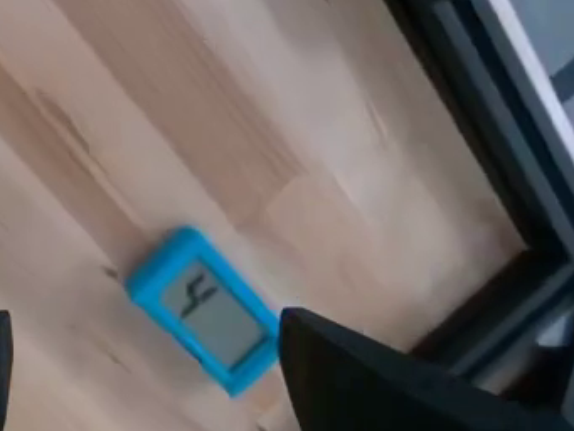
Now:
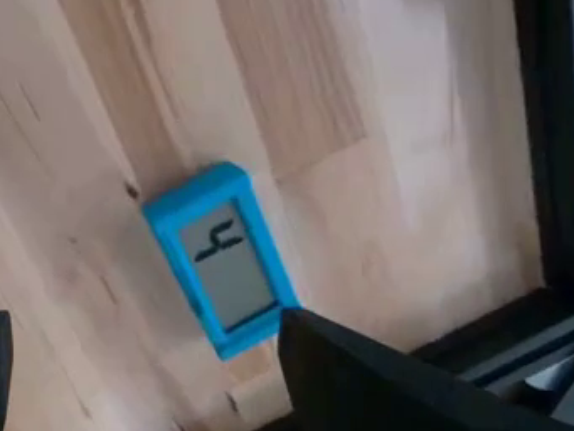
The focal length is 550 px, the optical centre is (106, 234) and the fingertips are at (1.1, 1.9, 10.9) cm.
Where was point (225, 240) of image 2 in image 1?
[202, 292]
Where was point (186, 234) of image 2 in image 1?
[166, 297]
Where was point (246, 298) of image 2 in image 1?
[238, 337]
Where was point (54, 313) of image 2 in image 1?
[76, 394]
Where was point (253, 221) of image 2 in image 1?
[221, 270]
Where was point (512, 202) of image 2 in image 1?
[465, 183]
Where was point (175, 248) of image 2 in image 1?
[160, 311]
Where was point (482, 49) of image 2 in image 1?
[384, 68]
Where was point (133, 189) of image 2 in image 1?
[112, 270]
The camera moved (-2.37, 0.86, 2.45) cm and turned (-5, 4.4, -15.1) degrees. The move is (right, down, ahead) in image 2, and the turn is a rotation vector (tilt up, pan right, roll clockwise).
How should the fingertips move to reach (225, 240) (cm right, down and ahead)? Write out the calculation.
Match in image 1: (202, 292)
Lens distortion: small
Without the rotation = (202, 292) rotated by (5, -4.4, 15.1) degrees = (147, 261)
Shift in x = 147 - 225 = -78 px
Pixels from centre = 147 - 106 = 41 px
Depth = (focal length × move right - pixels from centre × move ahead) / shift = (550 × (-2.37) - 41 × 2.45) / (-78) = (-1303.5 - 100.45) / (-78) = -1403.95 / (-78) = 18.0 cm
Right of the camera = (x - centre x) × depth / focal length = (225 - 106) × 18.0 / 550 = 3.9 cm
Down from the camera = (y - centre y) × depth / focal length = (240 - 234) × 18.0 / 550 = 0.2 cm
Offset = (right, down, depth) - fingertips = (3.9, 0.2, 18.0) - (1.1, 1.9, 10.9) = (2.8, -1.7, 7.1) cm
Between the fingers? no
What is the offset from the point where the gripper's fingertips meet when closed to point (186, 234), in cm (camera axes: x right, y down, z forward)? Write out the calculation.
Match in image 1: (166, 297)
Lens distortion: small
Without the rotation = (166, 297) rotated by (5, -4.4, 15.1) degrees = (112, 257)
Shift in x = 112 - 186 = -74 px
Pixels from centre = 112 - 106 = 6 px
Depth = (focal length × move right - pixels from centre × move ahead) / shift = (550 × (-2.37) - 6 × 2.45) / (-74) = (-1303.5 - 14.7) / (-74) = -1318.2 / (-74) = 17.8 cm
Right of the camera = (x - centre x) × depth / focal length = (186 - 106) × 17.8 / 550 = 2.6 cm
Down from the camera = (y - centre y) × depth / focal length = (234 - 234) × 17.8 / 550 = 0.0 cm
Offset = (right, down, depth) - fingertips = (2.6, 0.0, 17.8) - (1.1, 1.9, 10.9) = (1.5, -1.9, 6.9) cm
Between the fingers? no
